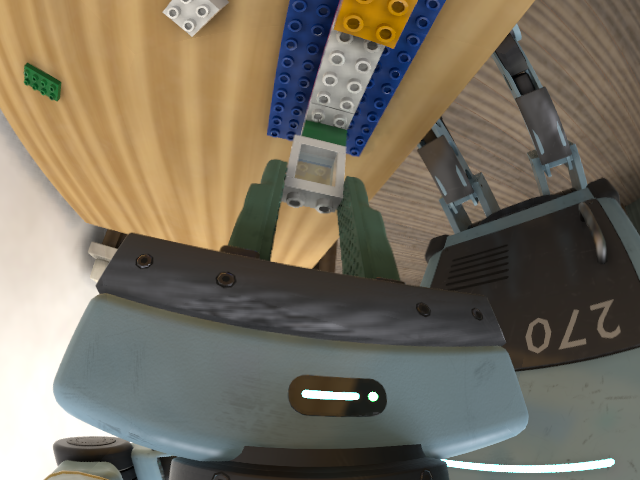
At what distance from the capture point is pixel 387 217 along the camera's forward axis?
5.820 ft

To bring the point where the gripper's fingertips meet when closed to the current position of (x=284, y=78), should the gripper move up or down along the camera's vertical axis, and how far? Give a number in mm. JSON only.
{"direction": "up", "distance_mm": 98}

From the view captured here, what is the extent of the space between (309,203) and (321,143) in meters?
0.038

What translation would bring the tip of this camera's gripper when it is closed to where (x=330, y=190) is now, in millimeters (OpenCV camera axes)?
(9, 5, -8)

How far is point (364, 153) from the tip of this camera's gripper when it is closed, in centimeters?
14.5

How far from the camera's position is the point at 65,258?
1.584 feet

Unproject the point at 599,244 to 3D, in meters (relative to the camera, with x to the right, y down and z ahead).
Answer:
(0.270, 0.004, 0.167)

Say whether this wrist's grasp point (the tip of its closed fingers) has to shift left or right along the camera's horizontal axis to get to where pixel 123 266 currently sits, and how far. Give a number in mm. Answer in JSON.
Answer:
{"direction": "left", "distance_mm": 42}

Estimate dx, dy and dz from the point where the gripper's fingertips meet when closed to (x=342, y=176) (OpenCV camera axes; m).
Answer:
(0.016, -0.004, -0.002)

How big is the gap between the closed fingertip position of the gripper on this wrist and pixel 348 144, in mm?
126

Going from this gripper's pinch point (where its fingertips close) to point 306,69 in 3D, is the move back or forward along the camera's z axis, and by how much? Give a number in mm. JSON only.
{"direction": "forward", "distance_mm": 31}

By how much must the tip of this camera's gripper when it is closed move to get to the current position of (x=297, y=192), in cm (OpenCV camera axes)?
(-0.8, 0.7, -1.0)

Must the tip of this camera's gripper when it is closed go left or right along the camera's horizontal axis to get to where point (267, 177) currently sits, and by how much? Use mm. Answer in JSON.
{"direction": "left", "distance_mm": 20}

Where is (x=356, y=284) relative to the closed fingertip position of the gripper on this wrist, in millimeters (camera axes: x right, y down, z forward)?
(13, 43, -81)

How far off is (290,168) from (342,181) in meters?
0.029

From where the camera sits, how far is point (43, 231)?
38.4 cm

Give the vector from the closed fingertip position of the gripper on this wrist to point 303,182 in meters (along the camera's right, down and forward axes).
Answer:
(-0.005, 0.001, -0.010)

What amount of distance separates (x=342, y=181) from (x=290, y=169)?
2.9 cm

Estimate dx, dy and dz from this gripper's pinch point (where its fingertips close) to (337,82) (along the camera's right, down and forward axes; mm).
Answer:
(15, -69, 5)

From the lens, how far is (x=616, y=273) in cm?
14.7
